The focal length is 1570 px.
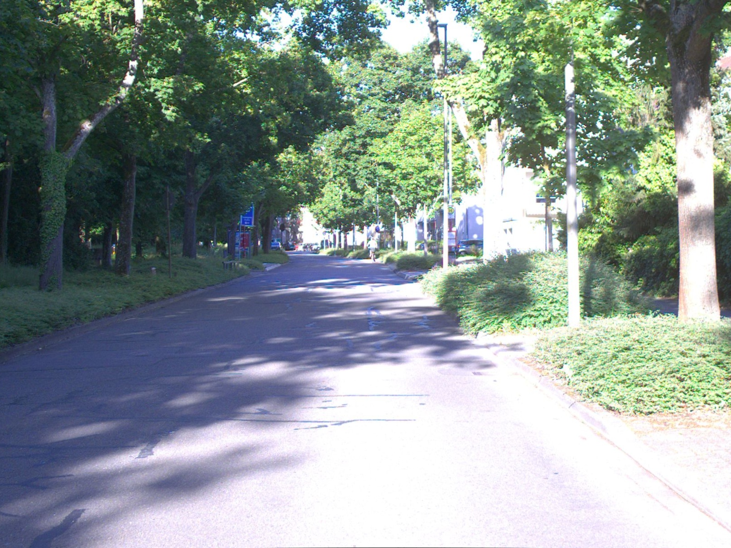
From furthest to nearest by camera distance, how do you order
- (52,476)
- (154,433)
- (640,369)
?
(640,369) → (154,433) → (52,476)

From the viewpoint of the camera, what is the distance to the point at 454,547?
26.7 ft

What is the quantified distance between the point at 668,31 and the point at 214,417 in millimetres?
6642

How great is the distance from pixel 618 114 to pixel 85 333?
35.7 feet

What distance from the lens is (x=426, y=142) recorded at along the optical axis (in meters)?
79.7

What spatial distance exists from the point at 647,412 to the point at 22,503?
5.63m

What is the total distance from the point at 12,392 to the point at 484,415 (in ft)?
18.2

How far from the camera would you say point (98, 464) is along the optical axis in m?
11.2

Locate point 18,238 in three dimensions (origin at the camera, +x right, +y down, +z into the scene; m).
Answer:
(-12.18, -1.23, 55.05)

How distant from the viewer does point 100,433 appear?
13122 mm

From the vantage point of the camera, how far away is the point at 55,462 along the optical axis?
1151 cm

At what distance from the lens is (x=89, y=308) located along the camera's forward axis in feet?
98.2

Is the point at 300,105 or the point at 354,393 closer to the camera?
the point at 354,393

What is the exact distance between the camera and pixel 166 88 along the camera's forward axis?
4443 centimetres

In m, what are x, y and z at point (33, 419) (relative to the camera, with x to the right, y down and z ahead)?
(-2.99, 1.30, 14.13)

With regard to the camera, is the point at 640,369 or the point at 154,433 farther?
the point at 640,369

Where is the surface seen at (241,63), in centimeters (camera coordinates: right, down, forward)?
(-379, -639, 4788)

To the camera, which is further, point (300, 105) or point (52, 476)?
point (300, 105)

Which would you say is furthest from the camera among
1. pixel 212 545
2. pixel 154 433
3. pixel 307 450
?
pixel 154 433

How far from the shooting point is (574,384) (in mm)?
15877

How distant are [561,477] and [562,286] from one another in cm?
1513

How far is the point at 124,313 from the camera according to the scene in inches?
1273

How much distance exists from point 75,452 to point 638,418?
464 cm
